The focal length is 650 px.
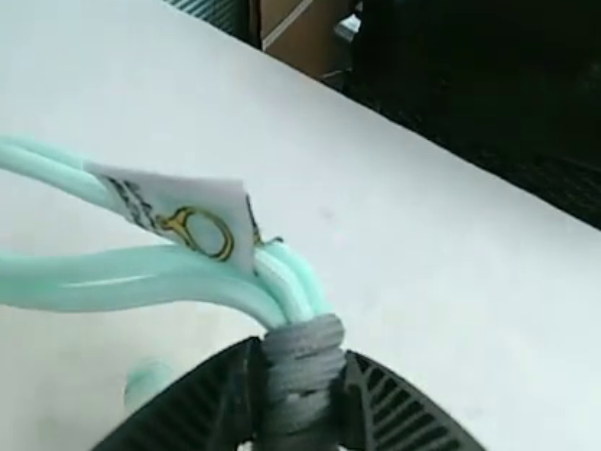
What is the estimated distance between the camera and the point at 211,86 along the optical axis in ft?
1.855

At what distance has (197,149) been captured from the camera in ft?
1.699

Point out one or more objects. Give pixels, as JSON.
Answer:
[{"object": "grey cord knot", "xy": [296, 409]}]

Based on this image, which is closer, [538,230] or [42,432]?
[42,432]

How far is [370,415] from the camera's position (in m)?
0.108

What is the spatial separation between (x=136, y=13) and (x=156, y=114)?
13.0 cm

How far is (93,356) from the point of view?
0.398 meters

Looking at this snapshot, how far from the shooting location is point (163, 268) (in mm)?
130

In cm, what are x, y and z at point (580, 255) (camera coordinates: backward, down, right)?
(-51.5, 2.4, 22.5)

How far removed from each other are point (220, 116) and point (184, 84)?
4.5 cm

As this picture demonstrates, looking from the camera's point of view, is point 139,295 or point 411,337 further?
point 411,337

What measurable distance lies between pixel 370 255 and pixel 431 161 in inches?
4.72

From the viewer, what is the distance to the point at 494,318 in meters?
0.467

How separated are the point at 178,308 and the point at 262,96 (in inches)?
8.76

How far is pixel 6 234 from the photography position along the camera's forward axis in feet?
1.442

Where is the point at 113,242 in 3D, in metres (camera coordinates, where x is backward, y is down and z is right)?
(-0.452, 0.012, -0.128)

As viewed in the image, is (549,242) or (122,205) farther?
(549,242)

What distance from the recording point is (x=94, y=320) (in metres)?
0.413
